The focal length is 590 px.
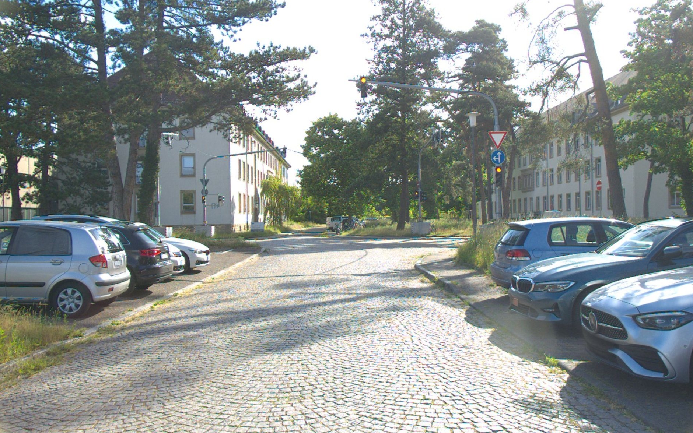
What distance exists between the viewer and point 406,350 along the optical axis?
703 cm

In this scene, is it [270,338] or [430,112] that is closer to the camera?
[270,338]

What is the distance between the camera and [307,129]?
6819 centimetres

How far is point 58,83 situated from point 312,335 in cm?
2385

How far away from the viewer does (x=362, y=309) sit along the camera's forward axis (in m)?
10.2

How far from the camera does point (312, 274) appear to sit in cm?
1676

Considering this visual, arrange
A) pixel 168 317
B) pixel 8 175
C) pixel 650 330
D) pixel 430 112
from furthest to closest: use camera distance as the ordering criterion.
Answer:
1. pixel 8 175
2. pixel 430 112
3. pixel 168 317
4. pixel 650 330

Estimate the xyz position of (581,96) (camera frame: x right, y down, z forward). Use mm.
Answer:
(11727, -5719, 29573)

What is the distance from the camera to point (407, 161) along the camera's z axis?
5097cm

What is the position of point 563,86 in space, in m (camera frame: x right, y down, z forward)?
(9.89, -5.67, 27.08)

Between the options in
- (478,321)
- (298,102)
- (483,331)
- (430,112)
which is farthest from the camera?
(430,112)

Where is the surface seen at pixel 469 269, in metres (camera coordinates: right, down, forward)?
(3.46, 1.42, 16.74)

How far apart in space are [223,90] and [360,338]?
21.1 meters

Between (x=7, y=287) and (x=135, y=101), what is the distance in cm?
2263

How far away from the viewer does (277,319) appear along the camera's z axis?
30.3ft

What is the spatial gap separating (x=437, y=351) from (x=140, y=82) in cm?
2742

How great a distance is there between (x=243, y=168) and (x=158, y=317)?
57942 millimetres

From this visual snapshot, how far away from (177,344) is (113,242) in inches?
156

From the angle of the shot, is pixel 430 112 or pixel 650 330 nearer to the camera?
pixel 650 330

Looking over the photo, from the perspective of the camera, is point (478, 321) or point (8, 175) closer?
point (478, 321)

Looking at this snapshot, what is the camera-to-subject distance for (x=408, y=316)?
960 centimetres

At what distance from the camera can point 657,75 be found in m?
36.7

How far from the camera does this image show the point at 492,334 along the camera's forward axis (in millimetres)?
8377
